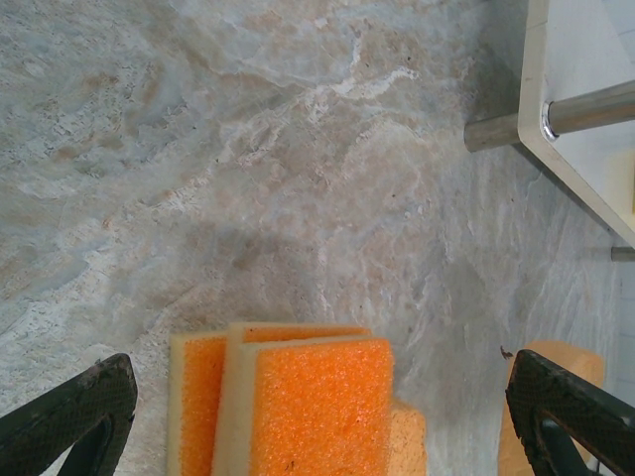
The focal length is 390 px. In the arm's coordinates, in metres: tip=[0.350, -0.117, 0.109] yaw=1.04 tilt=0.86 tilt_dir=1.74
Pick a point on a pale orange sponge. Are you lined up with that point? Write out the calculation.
Pale orange sponge: at (243, 332)
Where the gripper would land if lowered vertically: (169, 320)
Gap right in the picture ≈ 0.016 m
Gap up in the picture ≈ -0.001 m
Picture right, in the arm's axes = (cos(yaw), sin(yaw)) = (cos(1.04), sin(1.04)) = (0.506, 0.862)
Picture up, in the arm's axes = (-sin(yaw), cos(yaw)) = (-0.862, 0.506)
Move = gap right × picture right + gap up × picture up = 0.016 × (0.506, 0.862) + (-0.001) × (-0.862, 0.506) = (0.009, 0.013) m
Target = tip + move = (0.350, -0.117) + (0.009, 0.013) = (0.359, -0.104) m
Distance to move = √(0.009² + 0.013²) = 0.016 m
Lined up (within 0.02 m)? 0.016 < 0.02, so yes
